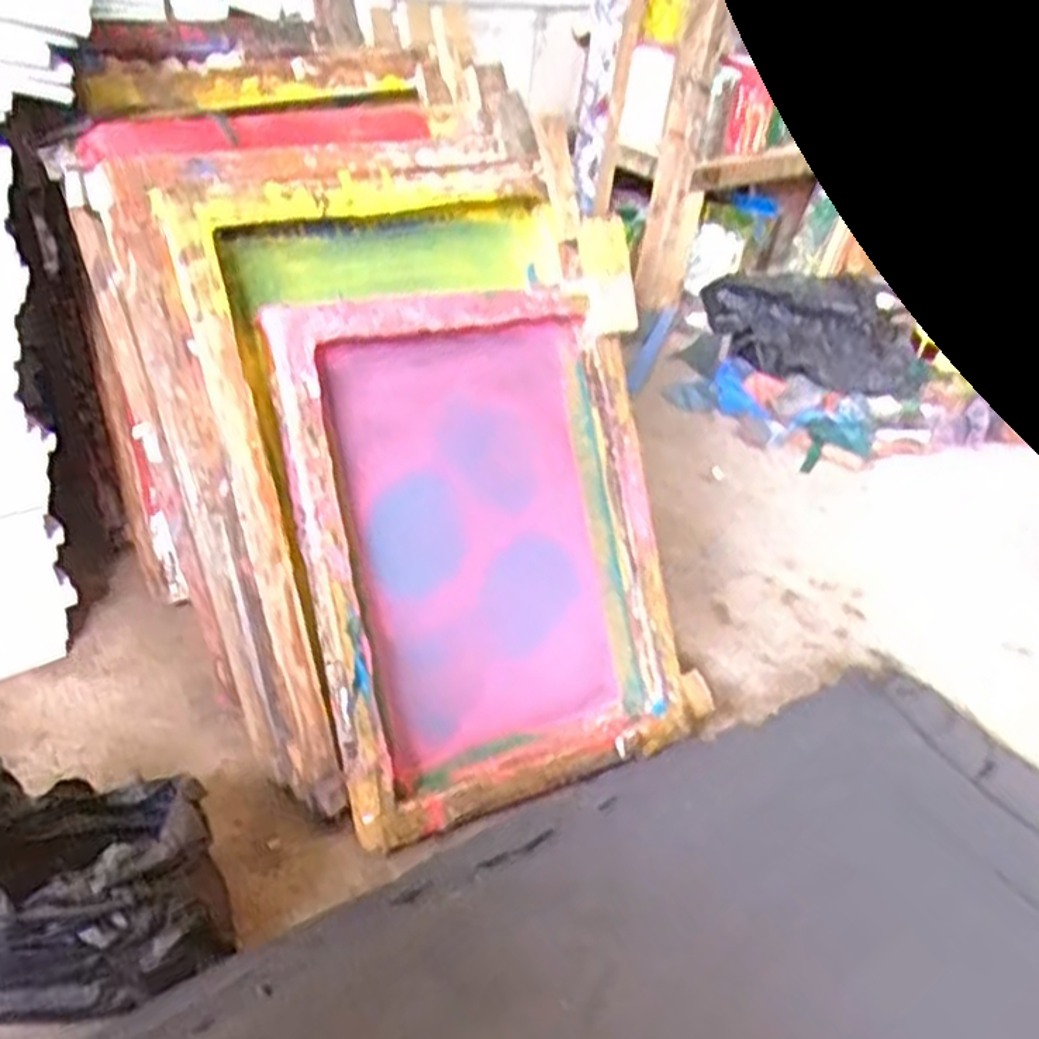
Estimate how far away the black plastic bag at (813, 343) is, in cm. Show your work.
Endpoints: (707, 321), (909, 338)
Actual size ≈ 27.9 cm
Size in pixels = sqrt((909 - 707)^2 + (338 - 321)^2) = 203 px
Focal length ≈ 1020 px
Distance from the camera = focal length * actual size / size in pixels = 1020 * 27.9 / 203 = 140.2 cm
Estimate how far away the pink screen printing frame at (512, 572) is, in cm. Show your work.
Endpoints: (435, 293), (536, 796)
Actual size ≈ 40.8 cm
Size in pixels = sqrt((536 - 435)^2 + (796 - 293)^2) = 513 px
Distance from the camera = focal length * actual size / size in pixels = 1020 * 40.8 / 513 = 81.1 cm
